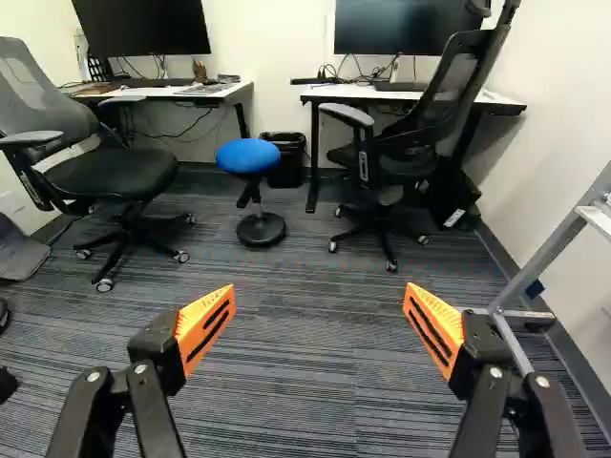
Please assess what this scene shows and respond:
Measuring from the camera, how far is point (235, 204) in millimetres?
1807

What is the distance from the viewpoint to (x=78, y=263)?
1.310 metres

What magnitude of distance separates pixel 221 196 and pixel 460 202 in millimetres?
1806

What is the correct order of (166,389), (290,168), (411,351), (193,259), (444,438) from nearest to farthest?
(166,389)
(444,438)
(411,351)
(193,259)
(290,168)

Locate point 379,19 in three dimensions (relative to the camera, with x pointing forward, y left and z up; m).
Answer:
(1.244, -0.369, 1.226)

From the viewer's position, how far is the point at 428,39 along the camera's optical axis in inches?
50.70

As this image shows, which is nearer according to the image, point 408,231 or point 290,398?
point 290,398

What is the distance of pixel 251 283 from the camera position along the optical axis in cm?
122.4

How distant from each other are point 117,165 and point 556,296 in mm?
2105

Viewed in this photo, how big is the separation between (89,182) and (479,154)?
88.00 inches

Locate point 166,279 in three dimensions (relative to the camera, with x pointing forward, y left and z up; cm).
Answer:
(124.2, 81.0, -22.2)

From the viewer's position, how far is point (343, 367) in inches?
35.83

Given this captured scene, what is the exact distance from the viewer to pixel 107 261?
1217mm

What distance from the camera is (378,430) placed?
0.758 meters

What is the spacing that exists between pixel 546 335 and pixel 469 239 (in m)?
0.668

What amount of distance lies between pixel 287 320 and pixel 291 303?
8.9 centimetres

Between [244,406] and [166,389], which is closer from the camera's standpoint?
[166,389]

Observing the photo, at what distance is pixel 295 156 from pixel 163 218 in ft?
3.597

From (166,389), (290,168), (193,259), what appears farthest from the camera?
(290,168)

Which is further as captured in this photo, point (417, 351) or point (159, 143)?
point (159, 143)

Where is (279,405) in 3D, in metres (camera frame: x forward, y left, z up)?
(0.810, 0.124, -0.605)

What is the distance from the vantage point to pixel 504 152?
4.425 ft

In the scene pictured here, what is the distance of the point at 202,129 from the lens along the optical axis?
197.0cm
